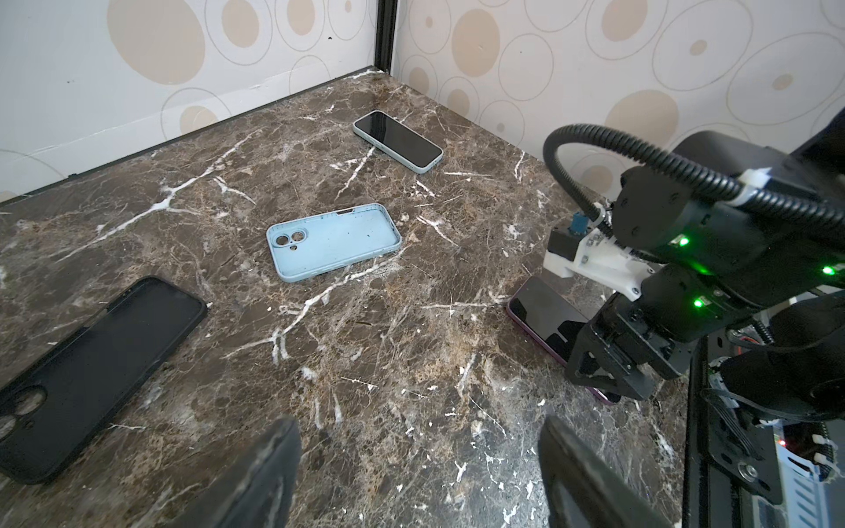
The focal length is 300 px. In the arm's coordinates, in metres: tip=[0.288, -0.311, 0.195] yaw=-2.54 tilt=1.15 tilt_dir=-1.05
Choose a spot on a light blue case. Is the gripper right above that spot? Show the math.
Light blue case: pixel (335, 240)
Going straight down, the gripper lands at: (376, 485)
Offset right in the image ≈ -0.069 m
Offset up in the image ≈ 0.228 m
Image right, in the arm's axes = (cos(yaw), sin(yaw)) = (cos(-2.54), sin(-2.54)) = (-0.824, -0.566)
Image up, in the arm's axes = (-sin(yaw), cos(yaw)) = (0.566, -0.824)
Move = offset right × image right + offset up × image up = -0.069 × (-0.824, -0.566) + 0.228 × (0.566, -0.824) = (0.186, -0.149) m
New position = tip + move = (0.288, -0.311) + (0.186, -0.149) = (0.474, -0.460) m
Distance to move = √(0.186² + (-0.149)²) = 0.238 m
Lined up (within 0.02 m)? 0.238 ≥ 0.02, so no
